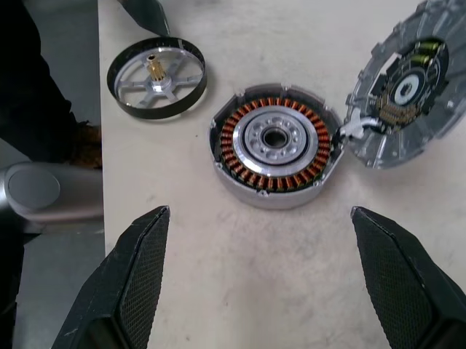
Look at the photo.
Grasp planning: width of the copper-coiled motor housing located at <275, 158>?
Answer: about 0.087 m
